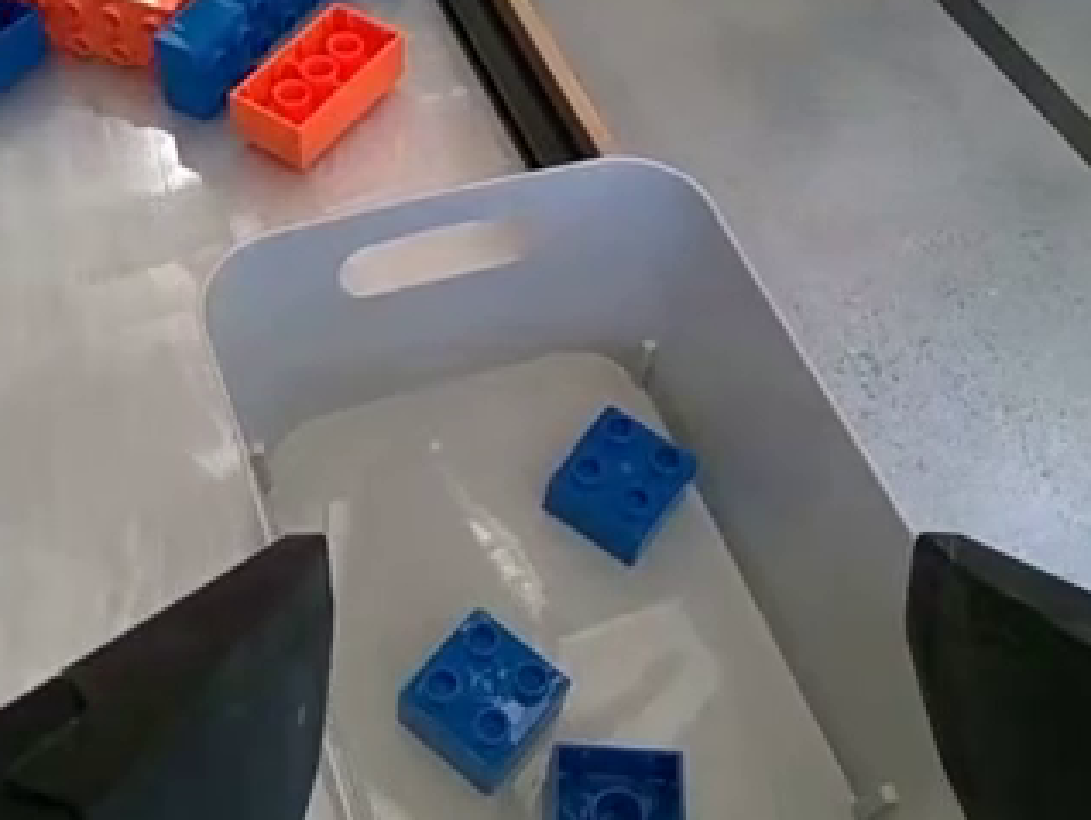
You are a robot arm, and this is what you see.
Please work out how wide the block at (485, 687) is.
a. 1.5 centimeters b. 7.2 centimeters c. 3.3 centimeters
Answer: c
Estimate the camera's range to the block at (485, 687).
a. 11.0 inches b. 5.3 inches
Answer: a
